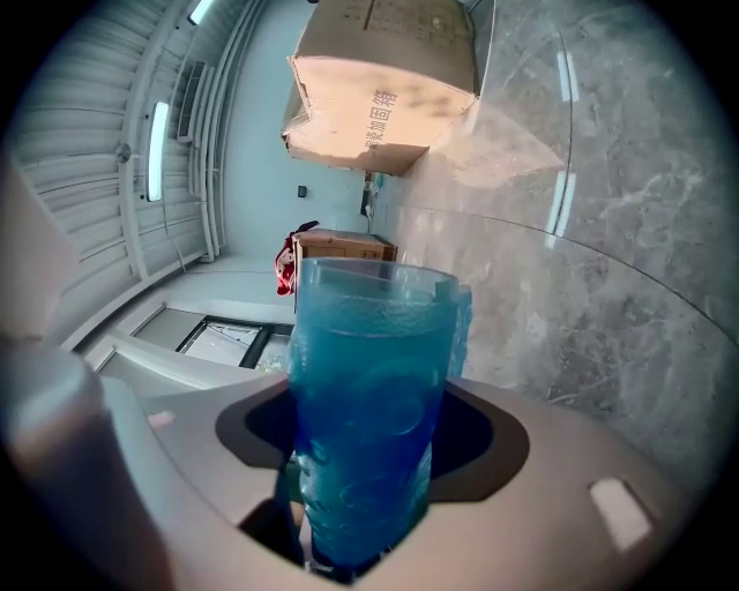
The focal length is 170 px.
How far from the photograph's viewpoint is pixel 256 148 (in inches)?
79.03

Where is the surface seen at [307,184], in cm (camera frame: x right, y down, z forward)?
(-97.8, -165.8, 239.6)

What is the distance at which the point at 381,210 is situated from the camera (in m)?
1.469

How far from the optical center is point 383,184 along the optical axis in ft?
4.874

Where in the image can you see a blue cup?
(364, 394)

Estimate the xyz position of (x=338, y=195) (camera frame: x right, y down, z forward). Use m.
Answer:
(-0.502, -1.499, 2.544)

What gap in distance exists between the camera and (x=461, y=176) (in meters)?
0.382

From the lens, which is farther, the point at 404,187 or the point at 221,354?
the point at 221,354

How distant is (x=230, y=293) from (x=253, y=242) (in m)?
1.400

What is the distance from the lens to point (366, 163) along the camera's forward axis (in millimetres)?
822

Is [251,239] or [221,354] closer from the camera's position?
[221,354]

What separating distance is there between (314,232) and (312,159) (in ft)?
1.425

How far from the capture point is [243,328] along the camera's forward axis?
1615 millimetres

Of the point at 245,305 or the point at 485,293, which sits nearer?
the point at 485,293

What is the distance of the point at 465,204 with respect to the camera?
371 millimetres

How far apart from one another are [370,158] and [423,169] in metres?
0.304

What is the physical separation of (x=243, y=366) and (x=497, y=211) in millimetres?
1797

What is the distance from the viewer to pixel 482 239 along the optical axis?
321mm
